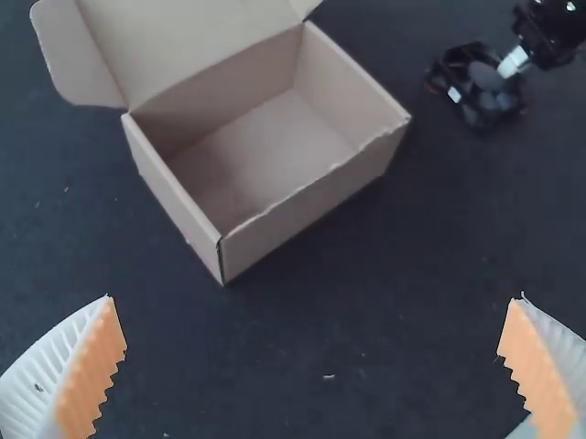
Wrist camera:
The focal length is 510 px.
Operator: Depth of the surface at (61, 203) from the viewer (centimetres)? Answer in a sentence.
Robot: I'd estimate 39 cm.
Operator: i need the depth for the surface at (131, 330)
Report lengths in centimetres. Answer in a sentence.
Robot: The depth is 36 cm.
Operator: Camera-wise, the surface at (331, 25) or the surface at (356, 165), which is closer? Tell me briefly.
Robot: The surface at (356, 165), I think.
Operator: Along the viewing direction, how far away is the surface at (319, 345) (centimetres)? Answer in a sentence.
Robot: The surface at (319, 345) sits about 38 cm away.
